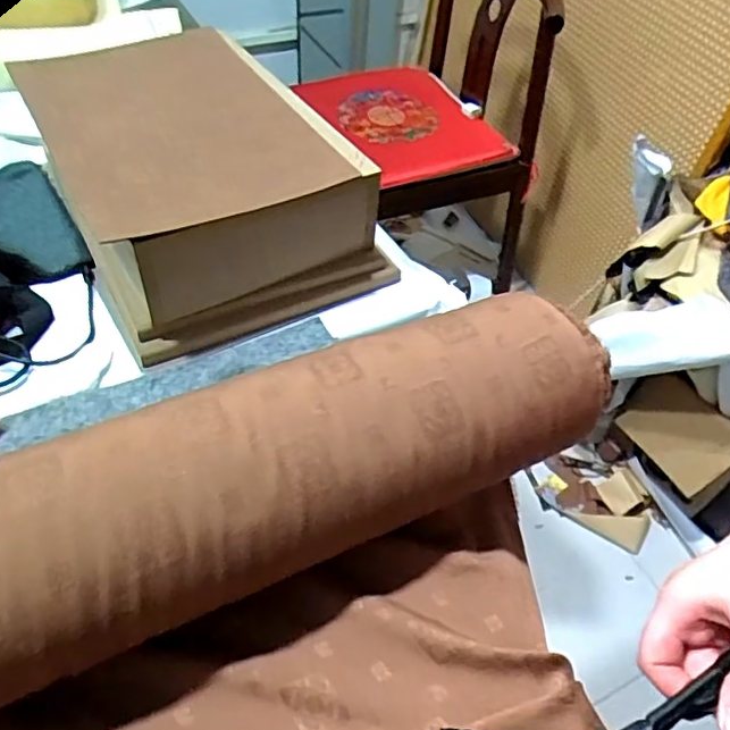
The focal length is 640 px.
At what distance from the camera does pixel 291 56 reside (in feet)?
5.500

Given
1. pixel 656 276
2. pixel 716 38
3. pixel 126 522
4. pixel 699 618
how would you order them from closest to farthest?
pixel 126 522
pixel 699 618
pixel 656 276
pixel 716 38

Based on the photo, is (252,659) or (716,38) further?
(716,38)

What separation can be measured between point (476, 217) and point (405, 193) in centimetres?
75.5

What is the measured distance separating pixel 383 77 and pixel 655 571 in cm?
121.2

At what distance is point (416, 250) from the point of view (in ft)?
6.084

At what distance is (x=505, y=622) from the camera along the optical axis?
0.419m

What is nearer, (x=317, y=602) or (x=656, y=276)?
(x=317, y=602)

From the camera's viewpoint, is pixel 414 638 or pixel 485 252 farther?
pixel 485 252

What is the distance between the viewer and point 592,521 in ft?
4.288

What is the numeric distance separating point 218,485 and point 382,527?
4.44 inches

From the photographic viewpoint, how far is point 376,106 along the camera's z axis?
1.414m

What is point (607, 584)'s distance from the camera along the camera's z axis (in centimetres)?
125.0

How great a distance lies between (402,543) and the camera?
44.3 cm

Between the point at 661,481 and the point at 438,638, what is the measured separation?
1.126 m

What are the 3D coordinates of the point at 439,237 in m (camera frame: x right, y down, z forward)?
(0.220, -0.374, 1.882)

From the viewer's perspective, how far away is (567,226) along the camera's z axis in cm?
178.1

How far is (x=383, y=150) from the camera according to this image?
1.298 metres

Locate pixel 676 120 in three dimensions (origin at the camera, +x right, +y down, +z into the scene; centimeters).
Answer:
(71.2, -55.9, 148.1)

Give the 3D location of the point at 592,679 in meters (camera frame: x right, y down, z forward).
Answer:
(0.398, 0.552, 1.128)

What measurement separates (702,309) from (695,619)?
0.798m

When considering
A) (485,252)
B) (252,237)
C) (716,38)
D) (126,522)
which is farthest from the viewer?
(485,252)

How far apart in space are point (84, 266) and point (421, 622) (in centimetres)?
44.6
